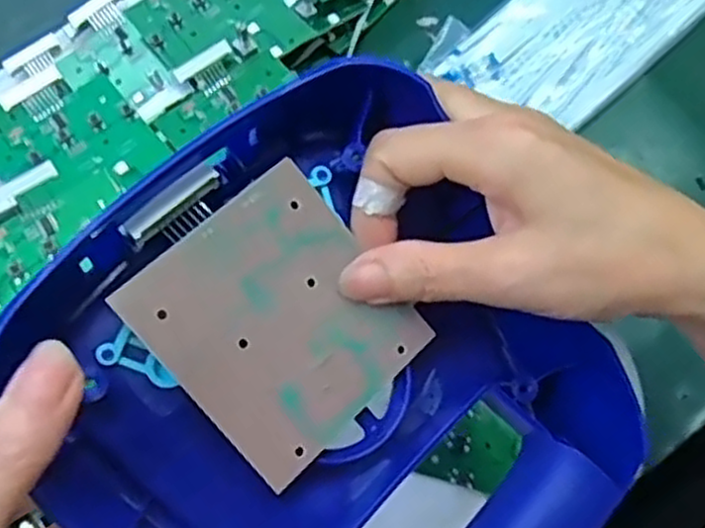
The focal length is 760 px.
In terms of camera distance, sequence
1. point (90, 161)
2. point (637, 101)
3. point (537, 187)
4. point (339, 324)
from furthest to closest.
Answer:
point (637, 101) → point (90, 161) → point (339, 324) → point (537, 187)

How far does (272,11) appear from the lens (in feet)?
1.42

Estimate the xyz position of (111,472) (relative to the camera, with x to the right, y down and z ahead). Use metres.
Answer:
(-0.075, 0.065, 0.238)

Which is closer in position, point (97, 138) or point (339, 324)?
point (339, 324)

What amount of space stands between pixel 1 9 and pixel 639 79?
1.331 ft

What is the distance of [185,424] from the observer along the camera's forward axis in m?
0.24

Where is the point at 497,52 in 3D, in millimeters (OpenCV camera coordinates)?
(84, -122, 436)

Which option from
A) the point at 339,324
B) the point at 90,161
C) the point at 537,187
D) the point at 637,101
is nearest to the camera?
the point at 537,187

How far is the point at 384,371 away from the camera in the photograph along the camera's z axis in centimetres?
25.6

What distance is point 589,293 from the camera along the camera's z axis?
0.22m

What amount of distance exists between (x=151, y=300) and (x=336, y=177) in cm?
8.0

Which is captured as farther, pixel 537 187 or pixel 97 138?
pixel 97 138

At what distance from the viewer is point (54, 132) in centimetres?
39.9

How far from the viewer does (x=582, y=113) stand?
1.400 feet

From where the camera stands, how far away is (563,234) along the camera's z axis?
0.722 feet

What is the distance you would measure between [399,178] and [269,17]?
0.23m

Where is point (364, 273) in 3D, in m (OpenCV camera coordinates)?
(0.004, 0.003, 0.250)

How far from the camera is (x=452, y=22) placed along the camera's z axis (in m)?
0.46

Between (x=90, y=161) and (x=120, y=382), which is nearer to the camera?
(x=120, y=382)

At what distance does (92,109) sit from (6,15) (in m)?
0.15

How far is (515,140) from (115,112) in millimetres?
252

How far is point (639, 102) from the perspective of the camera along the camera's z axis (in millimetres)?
439

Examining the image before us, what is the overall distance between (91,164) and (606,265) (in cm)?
27.7
